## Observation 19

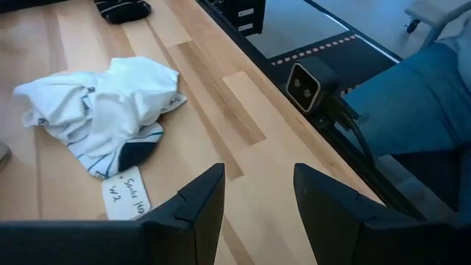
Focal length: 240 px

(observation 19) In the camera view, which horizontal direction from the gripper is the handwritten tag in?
left

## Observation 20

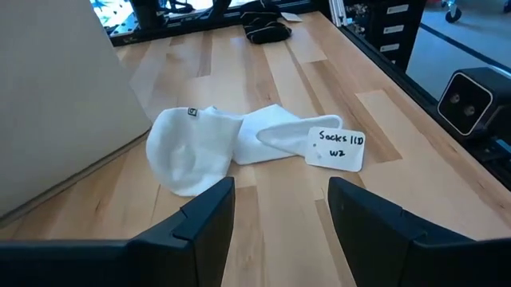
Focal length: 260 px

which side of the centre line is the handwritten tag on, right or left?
right

